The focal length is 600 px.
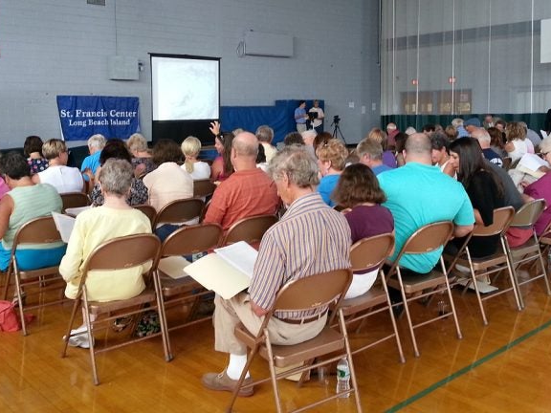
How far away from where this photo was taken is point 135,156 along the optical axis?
6056mm

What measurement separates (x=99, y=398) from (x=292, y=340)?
114 centimetres

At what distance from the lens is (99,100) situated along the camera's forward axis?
1194cm

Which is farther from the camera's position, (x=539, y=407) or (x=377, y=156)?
(x=377, y=156)

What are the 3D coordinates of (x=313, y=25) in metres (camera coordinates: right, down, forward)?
(0.99, -4.75, 15.66)

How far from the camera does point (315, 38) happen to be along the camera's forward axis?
15.7 meters

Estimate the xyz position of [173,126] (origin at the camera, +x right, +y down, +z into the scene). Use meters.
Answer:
(-2.19, -1.72, 12.90)

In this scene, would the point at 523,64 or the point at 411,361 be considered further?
the point at 523,64

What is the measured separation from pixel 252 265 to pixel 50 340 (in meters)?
1.82

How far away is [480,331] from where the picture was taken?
13.4ft

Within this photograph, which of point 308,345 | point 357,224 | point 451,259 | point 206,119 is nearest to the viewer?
point 308,345

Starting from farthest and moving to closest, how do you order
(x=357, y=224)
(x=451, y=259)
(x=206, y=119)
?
(x=206, y=119) → (x=451, y=259) → (x=357, y=224)

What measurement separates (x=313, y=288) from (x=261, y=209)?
1531mm

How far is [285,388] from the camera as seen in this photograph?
3257mm

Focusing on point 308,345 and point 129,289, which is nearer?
point 308,345

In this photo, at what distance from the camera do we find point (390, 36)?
17.1 m

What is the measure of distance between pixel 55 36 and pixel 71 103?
1.26m

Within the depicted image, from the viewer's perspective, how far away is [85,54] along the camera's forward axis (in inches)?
463

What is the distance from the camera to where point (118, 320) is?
4223 millimetres

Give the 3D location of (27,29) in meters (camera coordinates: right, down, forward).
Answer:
(-4.51, -3.23, 10.93)

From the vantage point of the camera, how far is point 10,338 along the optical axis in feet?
13.1

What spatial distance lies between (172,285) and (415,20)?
48.0 feet

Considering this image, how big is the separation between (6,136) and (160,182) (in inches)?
285
